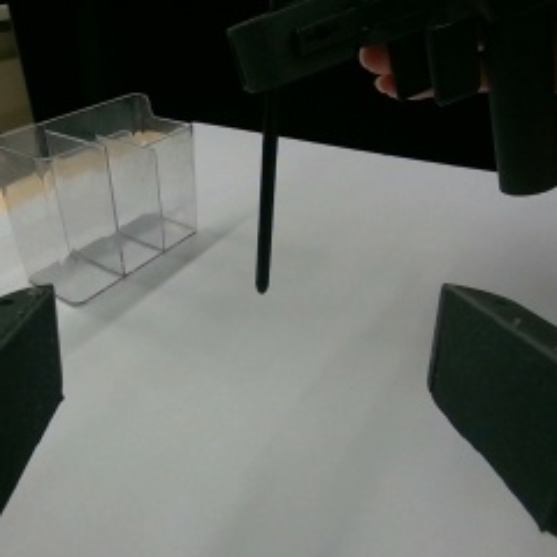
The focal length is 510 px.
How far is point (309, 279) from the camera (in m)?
0.345
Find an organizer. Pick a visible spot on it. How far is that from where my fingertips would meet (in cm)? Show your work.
Where the fingertips would meet: at (249, 311), depth ≈ 11.4 cm
Organizer: at (96, 170), depth ≈ 29.9 cm
Ahead = object depth - fingertip depth = 29.9 - 11.4 = 18.5 cm
Right of the fingertips ≈ -7.5 cm
Down from the fingertips ≈ -7.1 cm
Total distance = √(ahead² + right² + down²) = √(18.5² + (-7.5)² + (-7.1)²) = 21.2 cm
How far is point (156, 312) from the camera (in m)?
0.322
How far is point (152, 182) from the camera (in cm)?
34.1
